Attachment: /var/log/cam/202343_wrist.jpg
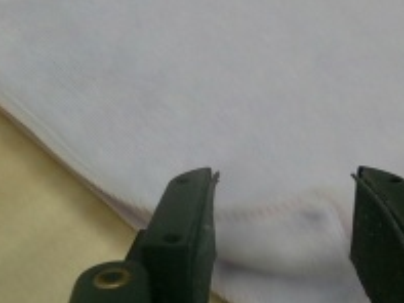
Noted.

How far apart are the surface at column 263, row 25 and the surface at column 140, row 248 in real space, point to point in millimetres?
That's roughly 184 mm.
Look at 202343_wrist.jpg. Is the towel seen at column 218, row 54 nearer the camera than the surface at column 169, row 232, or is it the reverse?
The surface at column 169, row 232 is closest.
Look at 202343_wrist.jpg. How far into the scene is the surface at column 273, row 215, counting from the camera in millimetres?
About 162 mm from the camera.
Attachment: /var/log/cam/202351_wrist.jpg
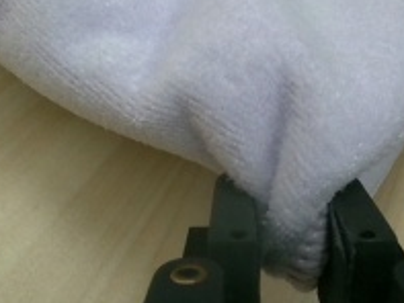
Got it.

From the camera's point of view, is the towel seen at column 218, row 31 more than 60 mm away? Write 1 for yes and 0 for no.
1
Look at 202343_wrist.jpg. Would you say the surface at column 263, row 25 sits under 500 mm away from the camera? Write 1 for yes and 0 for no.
1
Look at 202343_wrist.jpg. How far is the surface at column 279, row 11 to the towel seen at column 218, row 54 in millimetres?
It comes to 56 mm.
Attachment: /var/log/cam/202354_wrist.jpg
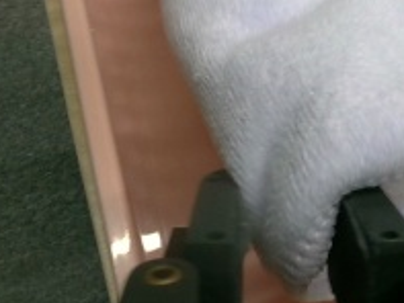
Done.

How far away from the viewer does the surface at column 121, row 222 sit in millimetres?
Roughly 103 mm.
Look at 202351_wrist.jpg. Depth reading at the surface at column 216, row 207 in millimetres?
Its depth is about 89 mm.
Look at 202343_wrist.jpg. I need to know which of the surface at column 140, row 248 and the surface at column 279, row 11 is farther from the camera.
The surface at column 279, row 11 is farther.
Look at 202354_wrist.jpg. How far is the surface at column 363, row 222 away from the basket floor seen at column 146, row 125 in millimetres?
Around 138 mm, point to point.
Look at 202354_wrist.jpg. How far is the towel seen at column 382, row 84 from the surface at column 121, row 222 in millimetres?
I get 65 mm.
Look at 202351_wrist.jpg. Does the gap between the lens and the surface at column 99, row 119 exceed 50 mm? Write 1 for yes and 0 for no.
1
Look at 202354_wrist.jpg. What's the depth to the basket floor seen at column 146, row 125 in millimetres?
Close to 203 mm.
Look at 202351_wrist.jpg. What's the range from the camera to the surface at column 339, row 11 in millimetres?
Estimated at 102 mm.
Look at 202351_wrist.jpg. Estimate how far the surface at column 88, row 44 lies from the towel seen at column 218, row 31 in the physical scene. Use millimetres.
It's about 28 mm.
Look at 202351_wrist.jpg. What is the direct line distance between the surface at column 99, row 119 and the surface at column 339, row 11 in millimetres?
Somewhere around 60 mm.
